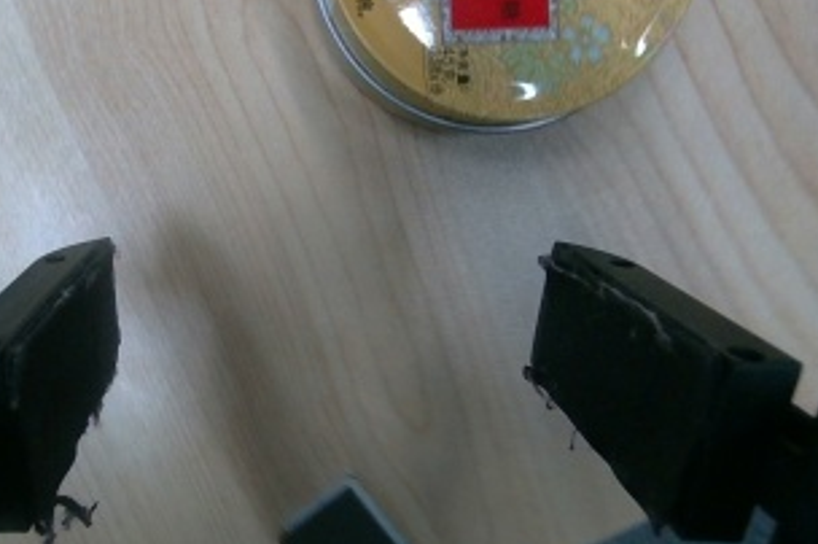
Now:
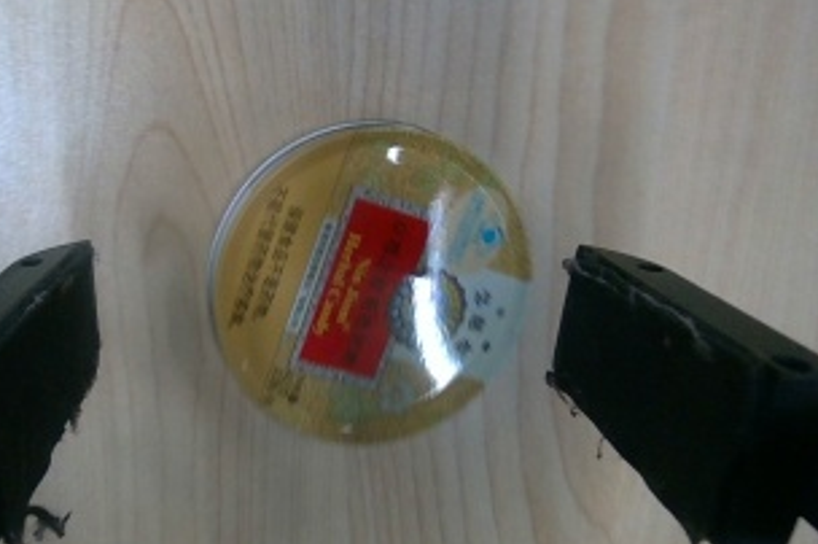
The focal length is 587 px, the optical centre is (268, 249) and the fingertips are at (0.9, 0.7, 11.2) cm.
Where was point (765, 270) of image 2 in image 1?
out of view
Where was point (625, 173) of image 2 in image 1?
out of view
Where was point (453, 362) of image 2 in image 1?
out of view
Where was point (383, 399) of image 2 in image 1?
[571, 48]
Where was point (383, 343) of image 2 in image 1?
out of view
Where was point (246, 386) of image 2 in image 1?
[403, 85]
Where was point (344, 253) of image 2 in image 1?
out of view
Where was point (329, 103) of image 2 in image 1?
out of view
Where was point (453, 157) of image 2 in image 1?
out of view
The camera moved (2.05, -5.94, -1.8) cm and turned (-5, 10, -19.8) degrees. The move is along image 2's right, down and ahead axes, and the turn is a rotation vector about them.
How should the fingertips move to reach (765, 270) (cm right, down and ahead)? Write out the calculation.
Match in image 1: out of view, so can't triangulate
Depth by eye ~ 16.8 cm
Right of the camera ~ 14.4 cm
Down from the camera ~ 0.6 cm
From the fingertips = (right, down, depth) - fingertips = (14.4, 0.6, 16.8) - (0.9, 0.7, 11.2) = (13.5, -0.1, 5.6) cm
Between the fingers? no
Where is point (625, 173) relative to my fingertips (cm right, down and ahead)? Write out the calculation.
Match in image 1: out of view, so can't triangulate
Depth by eye ~ 15.3 cm
Right of the camera = (x - centre x) * depth / focal length = (625 - 268) * 15.3 / 587 = 9.3 cm
Down from the camera = (y - centre y) * depth / focal length = (173 - 249) * 15.3 / 587 = -2.0 cm
From the fingertips = (right, down, depth) - fingertips = (9.3, -2.0, 15.3) - (0.9, 0.7, 11.2) = (8.4, -2.7, 4.1) cm
Between the fingers? no
